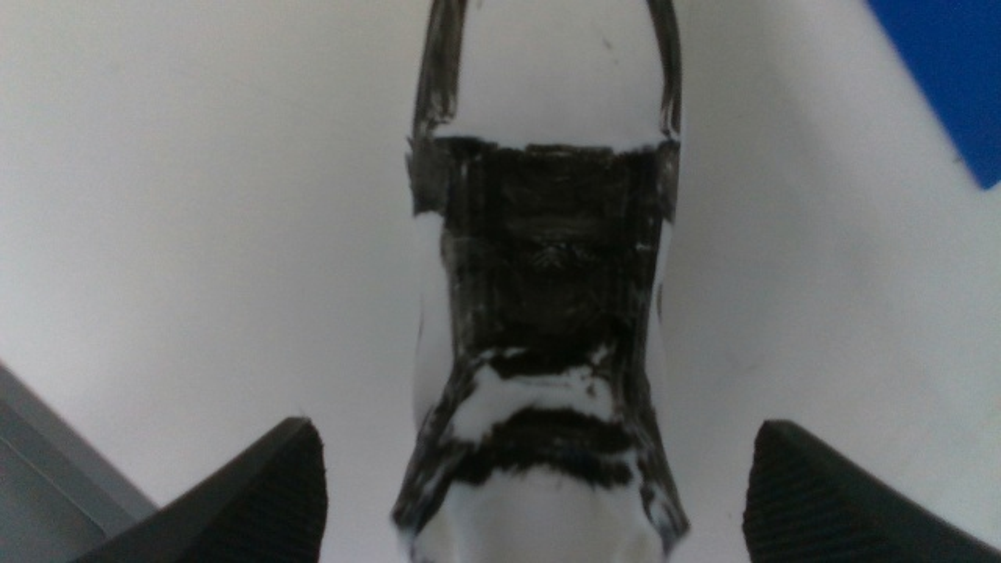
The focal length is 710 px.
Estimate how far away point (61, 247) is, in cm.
15.6
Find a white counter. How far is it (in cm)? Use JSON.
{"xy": [205, 235], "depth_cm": 15.5}
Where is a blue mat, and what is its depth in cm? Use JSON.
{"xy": [947, 71], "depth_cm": 14.7}
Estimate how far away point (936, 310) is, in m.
0.158
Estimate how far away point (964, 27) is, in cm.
14.5
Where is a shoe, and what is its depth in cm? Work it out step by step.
Pixel: (538, 297)
Edges: (419, 281), (660, 281)
Size in pixels = 660 - 419 = 241 px
Real size ≈ 3.9 cm
Distance from the camera = focal length * real size / size in pixels = 710 * 3.9 / 241 = 11.5 cm
